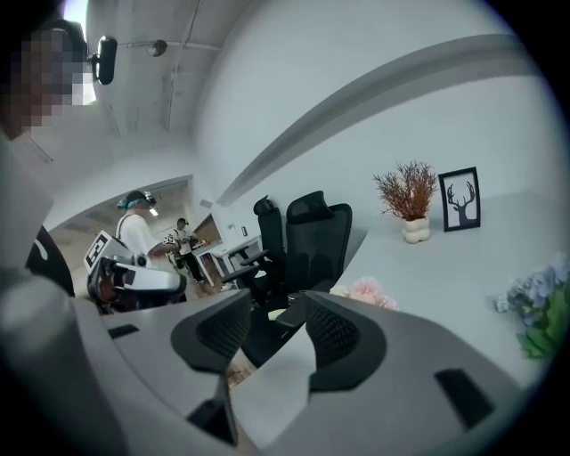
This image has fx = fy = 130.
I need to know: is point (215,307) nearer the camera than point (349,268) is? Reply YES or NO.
YES
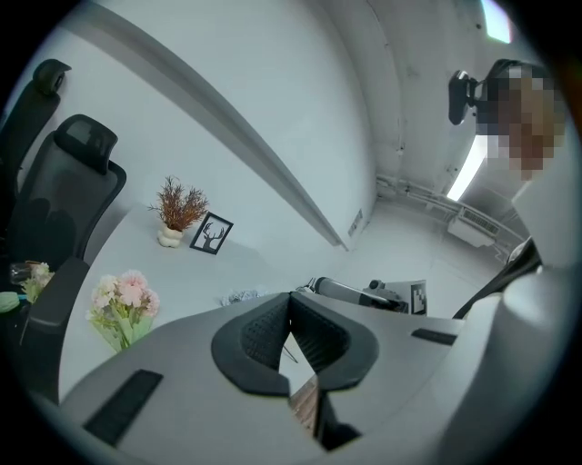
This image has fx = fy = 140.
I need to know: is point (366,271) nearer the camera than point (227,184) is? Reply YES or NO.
NO
